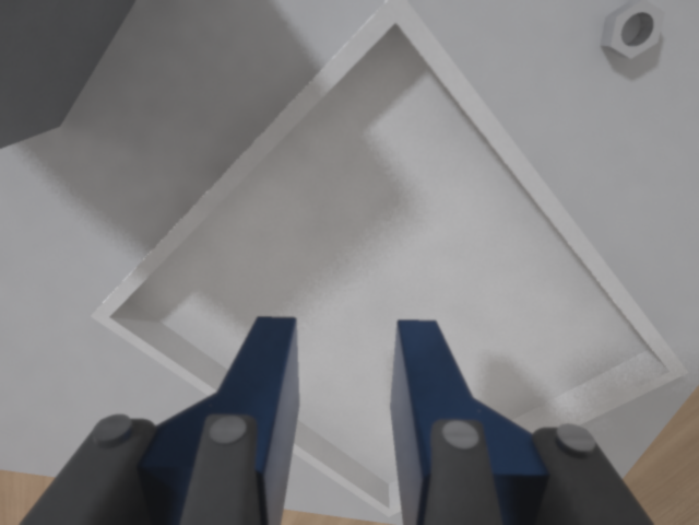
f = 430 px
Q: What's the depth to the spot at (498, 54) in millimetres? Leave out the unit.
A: 99
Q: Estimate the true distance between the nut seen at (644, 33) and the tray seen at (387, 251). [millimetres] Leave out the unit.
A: 76
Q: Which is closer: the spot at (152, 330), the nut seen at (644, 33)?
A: nut seen at (644, 33)
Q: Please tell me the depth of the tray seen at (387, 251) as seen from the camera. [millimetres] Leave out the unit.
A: 122
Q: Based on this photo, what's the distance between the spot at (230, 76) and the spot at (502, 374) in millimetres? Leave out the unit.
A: 120
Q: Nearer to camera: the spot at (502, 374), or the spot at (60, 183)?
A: spot at (60, 183)
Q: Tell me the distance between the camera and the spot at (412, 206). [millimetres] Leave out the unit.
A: 115
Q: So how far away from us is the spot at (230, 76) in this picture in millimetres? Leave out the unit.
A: 103
